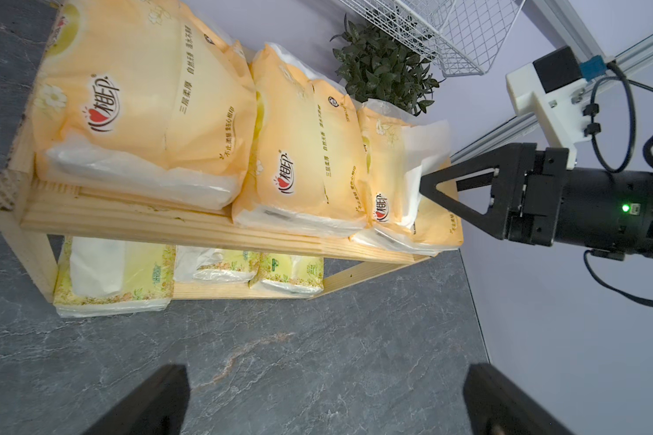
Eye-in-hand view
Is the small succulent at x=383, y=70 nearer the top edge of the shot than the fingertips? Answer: yes
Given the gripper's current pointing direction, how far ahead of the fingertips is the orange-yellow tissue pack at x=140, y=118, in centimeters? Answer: approximately 9.3 cm
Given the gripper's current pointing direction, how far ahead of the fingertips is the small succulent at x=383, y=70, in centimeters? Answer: approximately 42.0 cm
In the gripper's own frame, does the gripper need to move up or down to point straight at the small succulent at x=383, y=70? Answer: up
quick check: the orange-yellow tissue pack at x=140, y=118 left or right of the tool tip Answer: left
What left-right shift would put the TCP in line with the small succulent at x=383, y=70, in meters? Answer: 0.094 m to the right
